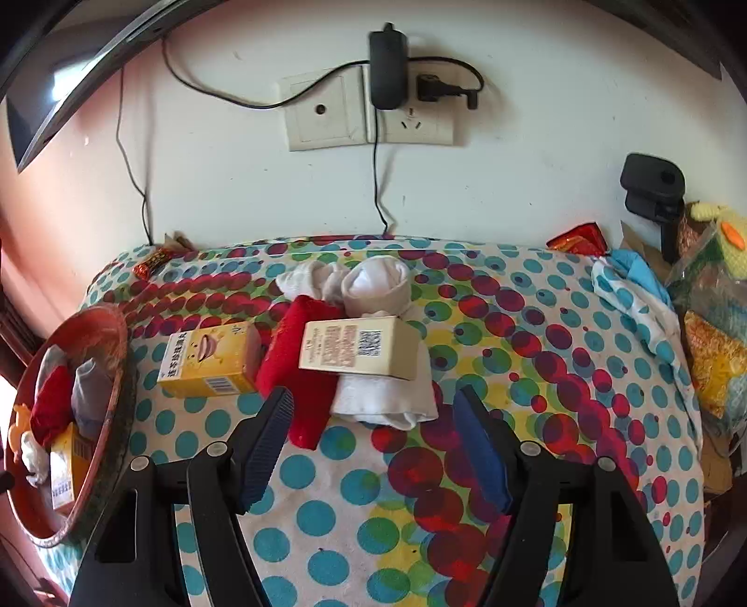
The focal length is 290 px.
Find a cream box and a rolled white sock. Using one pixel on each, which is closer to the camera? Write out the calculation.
Cream box: at (360, 348), depth ≈ 14.2 cm
Rolled white sock: at (374, 280), depth ≈ 21.6 cm
Compare the depths: 14.2 < 21.6
Closer to the camera: cream box
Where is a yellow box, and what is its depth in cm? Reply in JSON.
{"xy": [210, 360], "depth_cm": 19.3}
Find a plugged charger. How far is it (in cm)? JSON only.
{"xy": [388, 70], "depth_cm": 15.7}
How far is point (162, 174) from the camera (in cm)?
27.8
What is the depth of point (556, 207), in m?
0.267
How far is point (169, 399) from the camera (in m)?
0.201
